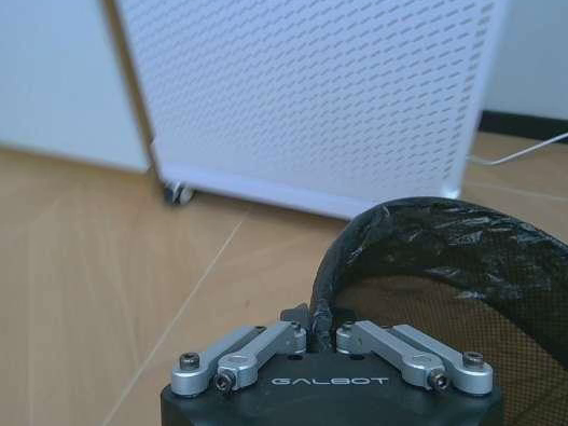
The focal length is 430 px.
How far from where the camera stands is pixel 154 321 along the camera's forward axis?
658 millimetres

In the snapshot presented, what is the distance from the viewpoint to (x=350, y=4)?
1.712 feet

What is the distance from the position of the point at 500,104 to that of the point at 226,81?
702 millimetres

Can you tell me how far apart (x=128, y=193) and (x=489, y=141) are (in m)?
0.842

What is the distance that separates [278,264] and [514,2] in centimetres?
72.4

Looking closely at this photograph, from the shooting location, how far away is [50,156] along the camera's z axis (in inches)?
40.37

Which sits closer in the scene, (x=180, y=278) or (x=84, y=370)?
(x=84, y=370)

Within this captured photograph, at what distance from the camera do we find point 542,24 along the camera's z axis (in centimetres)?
87.2

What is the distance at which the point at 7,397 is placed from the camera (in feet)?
1.876

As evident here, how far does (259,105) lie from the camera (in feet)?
2.162

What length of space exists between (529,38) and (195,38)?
71.9cm

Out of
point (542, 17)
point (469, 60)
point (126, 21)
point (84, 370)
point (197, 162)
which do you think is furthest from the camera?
point (542, 17)

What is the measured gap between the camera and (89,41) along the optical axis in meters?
0.690

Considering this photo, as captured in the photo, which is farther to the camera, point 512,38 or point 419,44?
point 512,38

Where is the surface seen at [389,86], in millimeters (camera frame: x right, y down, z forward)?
(141, -169, 568)

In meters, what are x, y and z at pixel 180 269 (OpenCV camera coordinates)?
(-0.179, 0.097, 0.739)

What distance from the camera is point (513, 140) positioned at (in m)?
1.009

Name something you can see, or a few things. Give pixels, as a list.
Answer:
- trash bin (487, 278)
